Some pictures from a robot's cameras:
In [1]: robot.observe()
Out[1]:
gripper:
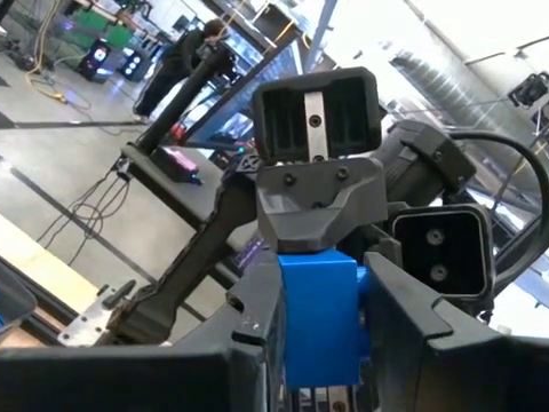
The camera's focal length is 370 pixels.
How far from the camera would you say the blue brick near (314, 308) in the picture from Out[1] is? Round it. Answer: 0.1 m
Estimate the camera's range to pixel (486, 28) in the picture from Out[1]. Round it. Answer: 3.3 m
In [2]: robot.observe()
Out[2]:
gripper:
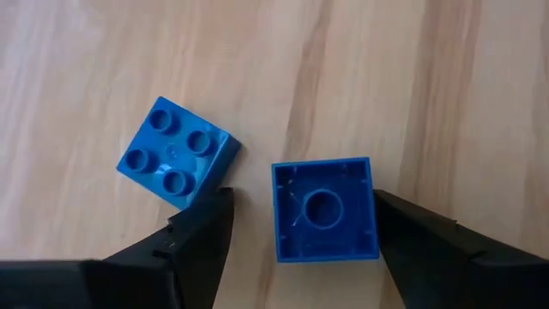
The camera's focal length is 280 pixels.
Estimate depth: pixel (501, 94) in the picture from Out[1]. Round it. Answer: 3.8 m
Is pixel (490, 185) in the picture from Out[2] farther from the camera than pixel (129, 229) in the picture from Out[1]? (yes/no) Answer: No
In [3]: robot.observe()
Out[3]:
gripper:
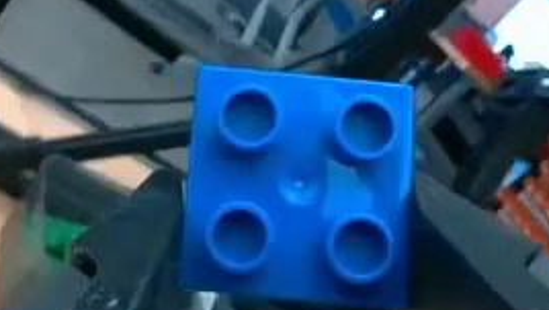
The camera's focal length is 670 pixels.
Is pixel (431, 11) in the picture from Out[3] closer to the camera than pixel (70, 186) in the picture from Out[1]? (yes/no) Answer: Yes
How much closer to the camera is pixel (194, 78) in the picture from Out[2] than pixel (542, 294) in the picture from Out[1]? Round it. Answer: 4.1 m
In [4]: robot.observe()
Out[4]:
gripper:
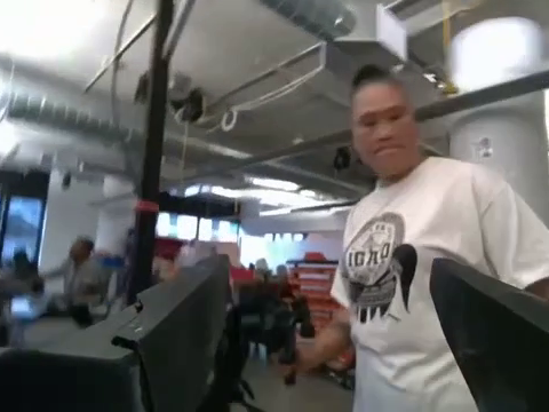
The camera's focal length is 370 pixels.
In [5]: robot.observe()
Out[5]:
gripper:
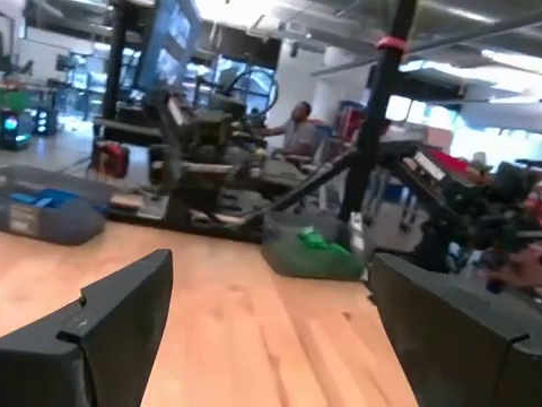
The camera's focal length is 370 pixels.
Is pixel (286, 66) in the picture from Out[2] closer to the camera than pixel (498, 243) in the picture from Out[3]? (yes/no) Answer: No
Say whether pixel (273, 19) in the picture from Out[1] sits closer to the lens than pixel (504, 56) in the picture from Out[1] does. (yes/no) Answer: No
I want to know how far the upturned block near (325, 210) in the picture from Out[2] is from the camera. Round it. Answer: 0.1 m
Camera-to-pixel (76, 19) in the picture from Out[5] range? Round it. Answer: 4.3 m
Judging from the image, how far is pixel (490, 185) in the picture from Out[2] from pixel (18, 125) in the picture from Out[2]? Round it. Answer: 0.2 m
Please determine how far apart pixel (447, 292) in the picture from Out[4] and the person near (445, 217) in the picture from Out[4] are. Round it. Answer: 0.6 m
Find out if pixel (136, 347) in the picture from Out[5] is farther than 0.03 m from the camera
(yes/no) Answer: Yes
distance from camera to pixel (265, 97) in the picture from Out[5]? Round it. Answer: 5.1 m
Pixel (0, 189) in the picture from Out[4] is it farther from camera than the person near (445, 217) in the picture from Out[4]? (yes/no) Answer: Yes
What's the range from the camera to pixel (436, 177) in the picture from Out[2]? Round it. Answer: 0.1 m
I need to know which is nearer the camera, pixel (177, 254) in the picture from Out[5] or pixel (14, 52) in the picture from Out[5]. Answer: Pixel (177, 254) in the picture from Out[5]
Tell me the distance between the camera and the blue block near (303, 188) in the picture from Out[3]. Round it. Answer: 0.1 m
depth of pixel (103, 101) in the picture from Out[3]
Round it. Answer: 2.7 m
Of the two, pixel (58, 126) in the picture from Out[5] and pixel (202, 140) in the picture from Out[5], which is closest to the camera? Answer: Pixel (202, 140) in the picture from Out[5]
